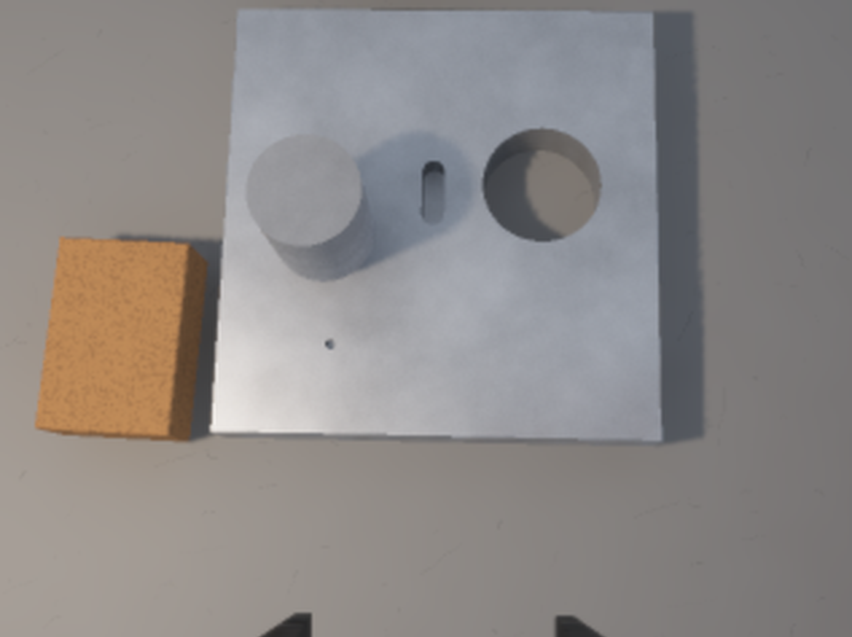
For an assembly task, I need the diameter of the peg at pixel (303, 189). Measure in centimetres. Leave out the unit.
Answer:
4.4
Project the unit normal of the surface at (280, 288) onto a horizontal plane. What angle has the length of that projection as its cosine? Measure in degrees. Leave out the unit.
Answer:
89
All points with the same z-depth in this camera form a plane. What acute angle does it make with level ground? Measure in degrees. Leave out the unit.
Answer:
11
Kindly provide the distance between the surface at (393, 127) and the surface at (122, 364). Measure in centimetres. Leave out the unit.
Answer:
15.3
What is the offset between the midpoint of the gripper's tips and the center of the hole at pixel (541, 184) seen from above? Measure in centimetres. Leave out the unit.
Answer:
16.4
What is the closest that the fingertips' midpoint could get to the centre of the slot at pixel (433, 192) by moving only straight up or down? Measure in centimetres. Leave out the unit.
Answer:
15.7
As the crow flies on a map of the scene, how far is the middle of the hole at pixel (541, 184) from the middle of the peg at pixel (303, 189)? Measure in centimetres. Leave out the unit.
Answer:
9.5
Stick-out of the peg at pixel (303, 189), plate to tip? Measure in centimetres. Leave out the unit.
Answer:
5.9
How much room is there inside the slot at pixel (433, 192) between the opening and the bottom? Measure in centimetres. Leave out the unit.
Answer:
1.4
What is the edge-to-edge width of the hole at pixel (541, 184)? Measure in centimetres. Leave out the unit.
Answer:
5.1
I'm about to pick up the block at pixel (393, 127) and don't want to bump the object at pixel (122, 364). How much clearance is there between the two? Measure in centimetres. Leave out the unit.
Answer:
1.3
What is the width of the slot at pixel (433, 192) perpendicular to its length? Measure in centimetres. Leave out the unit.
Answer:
1.0
